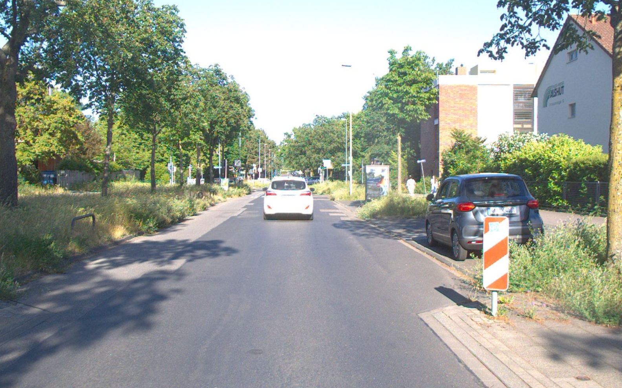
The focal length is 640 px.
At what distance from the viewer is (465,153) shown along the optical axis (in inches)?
1523

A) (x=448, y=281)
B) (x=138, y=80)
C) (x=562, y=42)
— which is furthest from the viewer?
(x=138, y=80)

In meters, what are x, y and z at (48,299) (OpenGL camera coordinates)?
(-3.46, -1.32, -8.34)

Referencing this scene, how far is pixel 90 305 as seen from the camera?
7809mm

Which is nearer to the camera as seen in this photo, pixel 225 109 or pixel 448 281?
pixel 448 281

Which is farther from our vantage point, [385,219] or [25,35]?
[385,219]

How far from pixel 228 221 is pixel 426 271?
12588mm

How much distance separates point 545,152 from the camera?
988 inches

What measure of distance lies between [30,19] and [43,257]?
7587 millimetres

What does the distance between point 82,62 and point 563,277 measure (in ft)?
56.7

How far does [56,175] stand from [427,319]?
44.1m

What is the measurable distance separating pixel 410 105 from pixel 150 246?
1292 centimetres

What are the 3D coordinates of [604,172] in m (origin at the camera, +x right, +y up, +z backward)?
(9.47, 0.67, -20.79)

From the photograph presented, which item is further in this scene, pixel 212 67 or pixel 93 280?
pixel 212 67

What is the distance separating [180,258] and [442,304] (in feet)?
19.1

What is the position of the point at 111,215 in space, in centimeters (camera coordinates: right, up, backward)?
(-542, -56, -1717)

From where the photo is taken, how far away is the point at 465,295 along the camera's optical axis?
8.54 m

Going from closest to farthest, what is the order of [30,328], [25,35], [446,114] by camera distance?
[30,328], [25,35], [446,114]

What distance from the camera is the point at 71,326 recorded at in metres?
6.67

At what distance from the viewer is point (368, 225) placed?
20891mm

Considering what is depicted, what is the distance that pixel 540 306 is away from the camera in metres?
6.98

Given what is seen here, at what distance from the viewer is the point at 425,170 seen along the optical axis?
64.9 m

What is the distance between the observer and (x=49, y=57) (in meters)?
18.6
